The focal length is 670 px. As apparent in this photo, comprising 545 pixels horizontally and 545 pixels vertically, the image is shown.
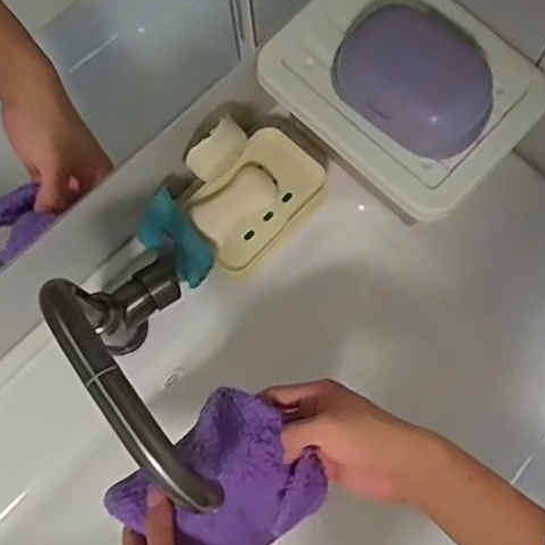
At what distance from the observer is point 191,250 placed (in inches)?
23.54

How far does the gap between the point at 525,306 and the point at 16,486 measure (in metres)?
0.564

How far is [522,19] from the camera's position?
20.96 inches

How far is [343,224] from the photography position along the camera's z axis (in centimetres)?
67.9

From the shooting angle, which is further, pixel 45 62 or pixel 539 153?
pixel 539 153

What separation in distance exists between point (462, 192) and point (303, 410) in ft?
0.704

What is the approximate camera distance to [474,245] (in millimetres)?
685

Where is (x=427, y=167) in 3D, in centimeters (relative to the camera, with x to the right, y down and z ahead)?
(12.7, -8.6, 54.2)

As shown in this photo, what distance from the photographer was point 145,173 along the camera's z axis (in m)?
0.610

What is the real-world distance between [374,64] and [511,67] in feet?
0.409

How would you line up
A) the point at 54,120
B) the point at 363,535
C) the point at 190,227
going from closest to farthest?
the point at 54,120
the point at 190,227
the point at 363,535

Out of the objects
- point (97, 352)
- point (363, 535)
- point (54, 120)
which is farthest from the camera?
point (363, 535)

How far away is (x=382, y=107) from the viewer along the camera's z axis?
53.2cm

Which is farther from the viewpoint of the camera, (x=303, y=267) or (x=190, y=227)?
(x=303, y=267)

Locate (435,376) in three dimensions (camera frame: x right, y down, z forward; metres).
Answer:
(0.182, 0.116, 0.736)

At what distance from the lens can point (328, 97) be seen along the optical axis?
0.557 meters

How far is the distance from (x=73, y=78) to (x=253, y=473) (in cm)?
44.4

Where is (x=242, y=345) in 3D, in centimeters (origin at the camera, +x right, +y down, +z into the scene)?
(-3.3, 8.3, 76.6)

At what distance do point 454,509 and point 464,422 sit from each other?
0.993 ft

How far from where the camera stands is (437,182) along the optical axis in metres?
0.535

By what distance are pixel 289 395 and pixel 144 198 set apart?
0.757 ft

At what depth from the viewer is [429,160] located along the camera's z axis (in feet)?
1.783
